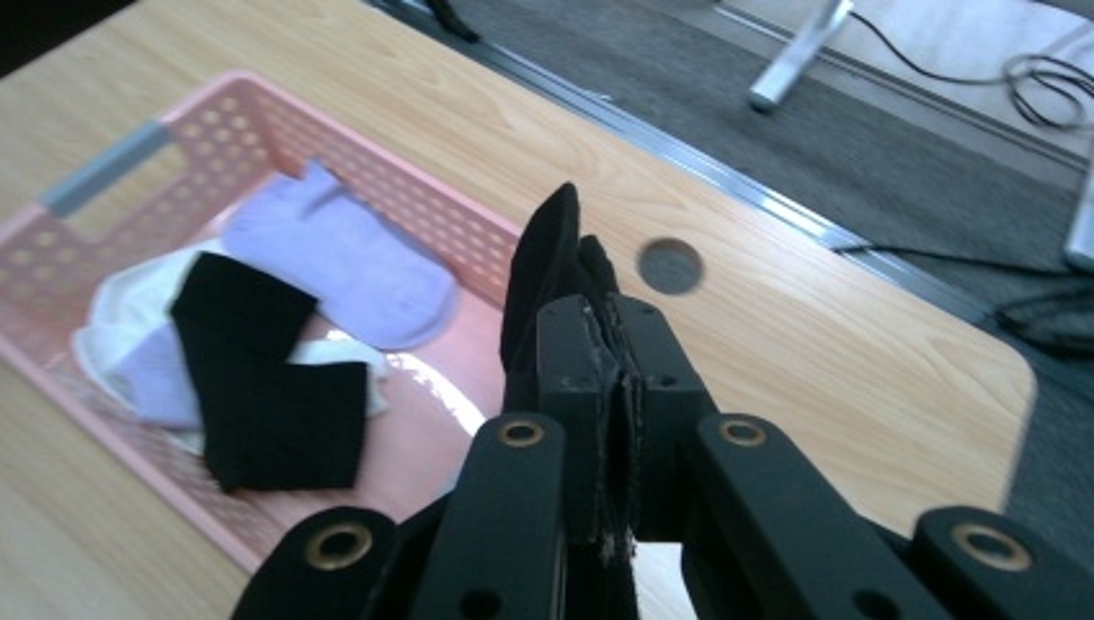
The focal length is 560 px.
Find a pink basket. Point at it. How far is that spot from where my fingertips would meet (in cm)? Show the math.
Where the fingertips would meet: pixel (590, 342), depth: about 11.2 cm
Pink basket: pixel (243, 133), depth: about 39.8 cm
Ahead = object depth - fingertip depth = 39.8 - 11.2 = 28.6 cm
Right of the fingertips: about -22.4 cm
Down from the fingertips: about -13.2 cm
Distance = sqrt(ahead^2 + right^2 + down^2) = sqrt(28.6^2 + (-22.4)^2 + (-13.2)^2) = 38.7 cm
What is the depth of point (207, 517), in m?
0.245
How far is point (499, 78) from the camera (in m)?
0.492
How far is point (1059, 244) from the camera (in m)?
1.190
